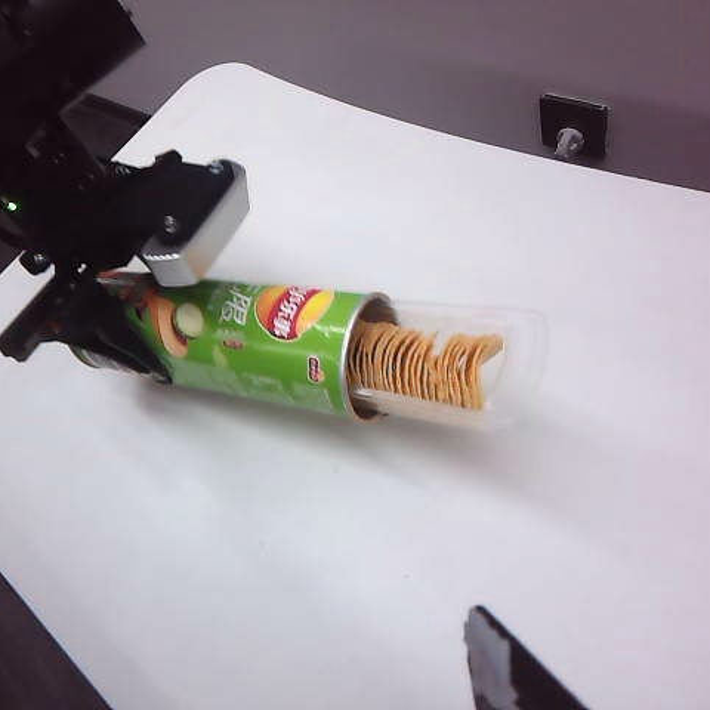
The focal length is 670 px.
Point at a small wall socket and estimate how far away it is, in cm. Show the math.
Pixel: (570, 124)
Edge pixels: (540, 124), (606, 136)
Span in the image = √((606 − 540)² + (136 − 124)²) = 67 px
Physical span ≈ 8.7 cm
Distance = focal length × physical span / span in the image = 670 × 8.7 / 67 = 87.0 cm
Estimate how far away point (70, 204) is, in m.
0.350
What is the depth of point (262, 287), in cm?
36.5
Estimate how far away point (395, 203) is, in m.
0.499
